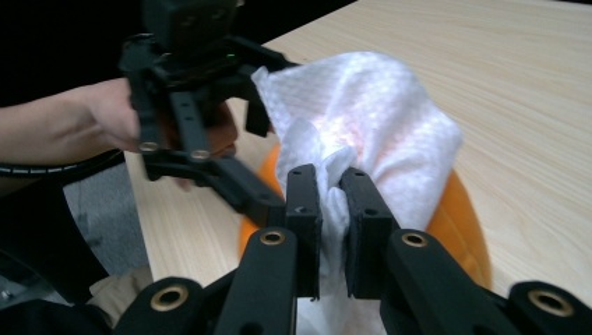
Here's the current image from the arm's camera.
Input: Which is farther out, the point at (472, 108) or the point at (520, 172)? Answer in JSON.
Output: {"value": "point at (472, 108)"}
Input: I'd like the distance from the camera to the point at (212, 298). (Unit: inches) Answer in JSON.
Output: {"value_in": 2.3}
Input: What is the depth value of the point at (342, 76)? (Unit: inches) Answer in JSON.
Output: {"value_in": 4.8}
